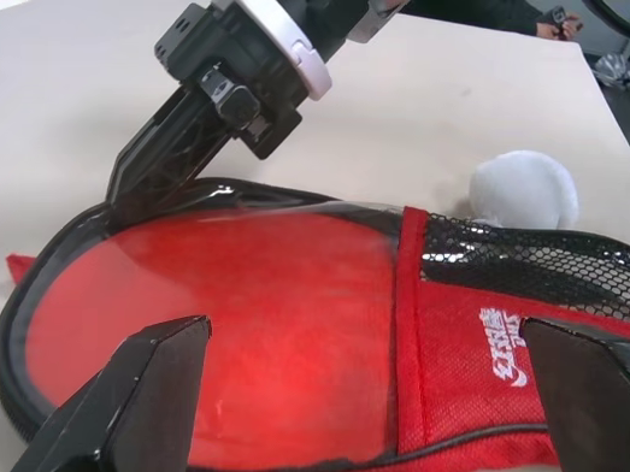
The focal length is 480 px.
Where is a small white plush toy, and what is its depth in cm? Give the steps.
Pixel: (523, 189)
Edge pixels: (470, 189), (575, 189)
Apparent span = 575 − 470 = 105 px
Actual span ≈ 5.4 cm
Distance from the camera = focal length × actual span ÷ apparent span = 480 × 5.4 ÷ 105 = 24.7 cm
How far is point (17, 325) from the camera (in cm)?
18.0
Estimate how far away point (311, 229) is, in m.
0.228
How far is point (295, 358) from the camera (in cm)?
17.9
